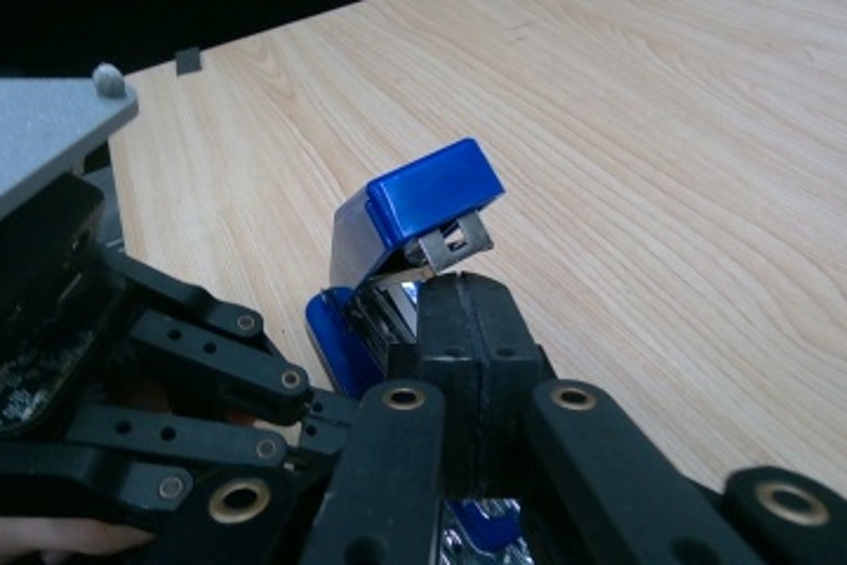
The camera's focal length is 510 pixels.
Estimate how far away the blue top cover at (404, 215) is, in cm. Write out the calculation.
True span ~ 1.3 cm
Opposite edges: (381, 178), (417, 236)
Span in the image = sqrt((417 - 381)**2 + (236 - 178)**2) = 68 px
Depth = focal length * true span / span in the image = 510 * 1.3 / 68 = 9.8 cm
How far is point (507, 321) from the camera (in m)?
0.09
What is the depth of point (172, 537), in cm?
5.1
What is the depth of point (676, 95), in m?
0.30
